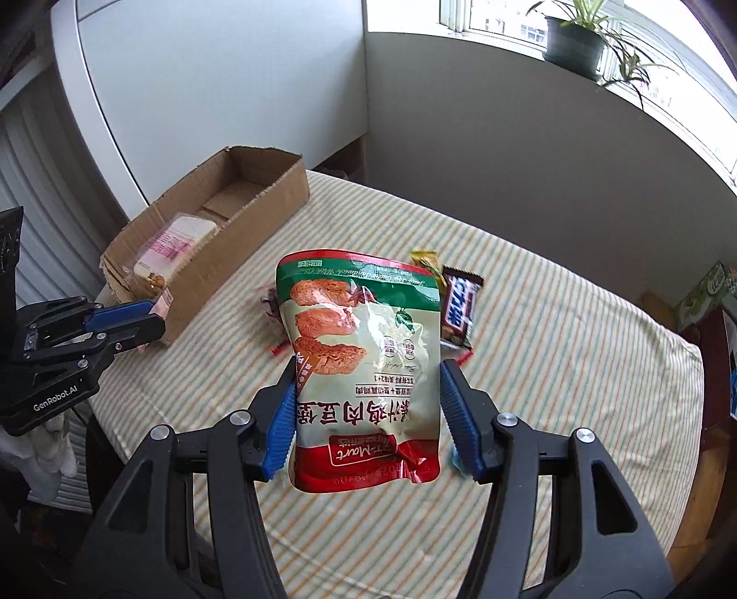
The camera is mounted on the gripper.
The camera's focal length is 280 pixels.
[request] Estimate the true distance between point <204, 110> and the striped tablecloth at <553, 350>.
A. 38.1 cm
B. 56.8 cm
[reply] B. 56.8 cm
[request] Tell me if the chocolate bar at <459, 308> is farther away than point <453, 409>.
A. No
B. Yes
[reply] B. Yes
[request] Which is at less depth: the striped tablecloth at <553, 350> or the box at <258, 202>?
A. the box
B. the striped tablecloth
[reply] B. the striped tablecloth
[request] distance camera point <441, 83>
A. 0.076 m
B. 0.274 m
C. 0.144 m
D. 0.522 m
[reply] D. 0.522 m
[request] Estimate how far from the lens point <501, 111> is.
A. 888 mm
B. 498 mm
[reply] B. 498 mm
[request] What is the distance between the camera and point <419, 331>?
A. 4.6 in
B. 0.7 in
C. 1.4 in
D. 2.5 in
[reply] A. 4.6 in
